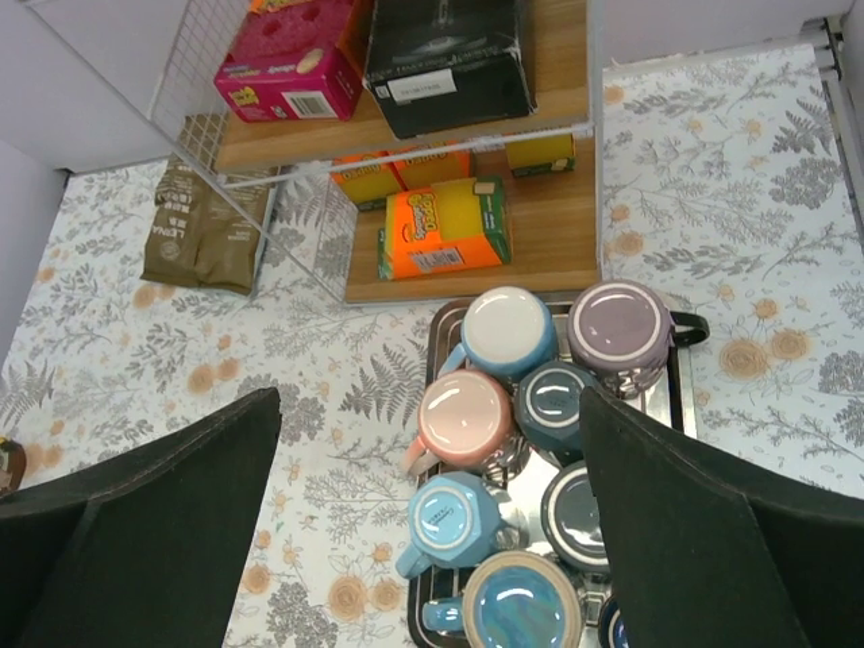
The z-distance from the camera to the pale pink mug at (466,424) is 449 mm.
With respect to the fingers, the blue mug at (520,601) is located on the right.
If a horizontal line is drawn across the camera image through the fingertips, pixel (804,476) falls below it.
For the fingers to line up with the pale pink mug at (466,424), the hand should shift 29 mm right.
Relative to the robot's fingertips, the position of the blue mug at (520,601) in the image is lower.
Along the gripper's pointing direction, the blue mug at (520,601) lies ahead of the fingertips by 11 mm.
